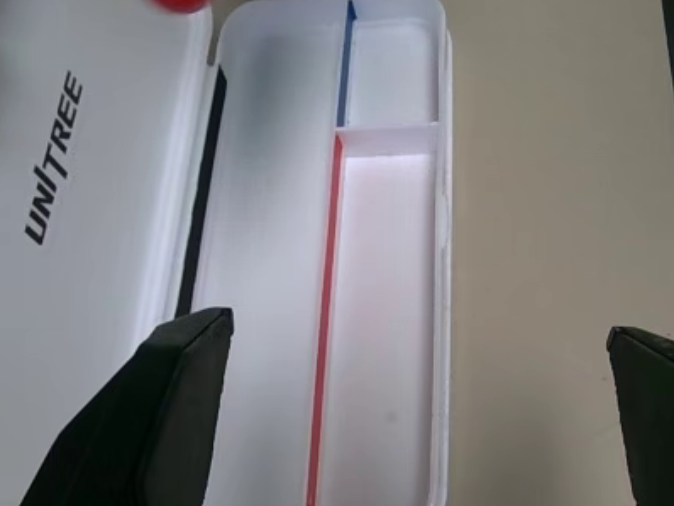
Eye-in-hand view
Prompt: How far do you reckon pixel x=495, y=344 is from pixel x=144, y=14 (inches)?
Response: about 6.3 inches

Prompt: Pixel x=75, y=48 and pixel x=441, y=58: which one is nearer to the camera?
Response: pixel x=75, y=48

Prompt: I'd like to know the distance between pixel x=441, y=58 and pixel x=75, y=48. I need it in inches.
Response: about 4.8 inches

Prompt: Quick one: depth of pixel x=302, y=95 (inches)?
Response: about 10.1 inches

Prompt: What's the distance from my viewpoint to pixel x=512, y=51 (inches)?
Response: about 9.8 inches

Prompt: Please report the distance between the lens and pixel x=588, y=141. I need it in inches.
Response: about 8.9 inches

